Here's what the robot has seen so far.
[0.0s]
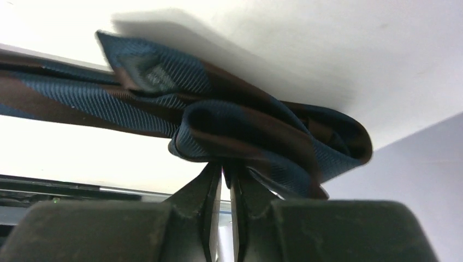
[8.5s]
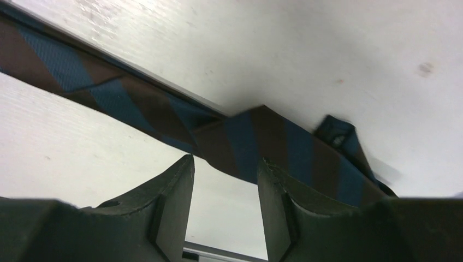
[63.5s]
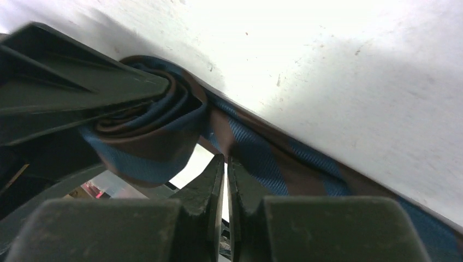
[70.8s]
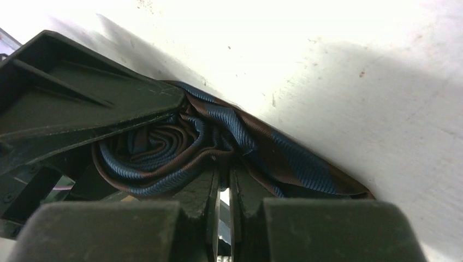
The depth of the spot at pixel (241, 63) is 8.6 cm.
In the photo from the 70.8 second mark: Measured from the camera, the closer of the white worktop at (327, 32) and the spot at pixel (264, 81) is the white worktop at (327, 32).
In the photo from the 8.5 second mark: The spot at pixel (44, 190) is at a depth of 23.7 cm.
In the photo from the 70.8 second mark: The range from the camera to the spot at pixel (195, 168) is 11.9 cm.
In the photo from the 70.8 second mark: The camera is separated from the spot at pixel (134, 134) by 13.3 cm.
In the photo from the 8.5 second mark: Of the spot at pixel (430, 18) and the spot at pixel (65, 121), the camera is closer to the spot at pixel (430, 18).
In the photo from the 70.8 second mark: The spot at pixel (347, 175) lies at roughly 9.2 cm from the camera.
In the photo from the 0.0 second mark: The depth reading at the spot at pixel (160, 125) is 11.3 cm.
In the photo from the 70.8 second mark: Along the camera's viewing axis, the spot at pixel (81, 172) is 17.3 cm out.
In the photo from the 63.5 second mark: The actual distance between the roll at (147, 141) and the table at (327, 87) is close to 9.1 cm.
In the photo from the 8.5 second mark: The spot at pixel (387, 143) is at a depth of 19.5 cm.
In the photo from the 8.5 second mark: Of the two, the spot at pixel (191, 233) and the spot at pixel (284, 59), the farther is the spot at pixel (191, 233).
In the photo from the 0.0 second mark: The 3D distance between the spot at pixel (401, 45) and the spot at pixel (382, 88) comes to 2.5 cm.
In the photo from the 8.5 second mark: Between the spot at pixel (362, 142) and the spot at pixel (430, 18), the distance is 9.7 cm.
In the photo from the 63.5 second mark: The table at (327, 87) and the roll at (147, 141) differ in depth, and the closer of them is the table.
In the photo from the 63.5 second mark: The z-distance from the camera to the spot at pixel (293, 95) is 11.2 cm.
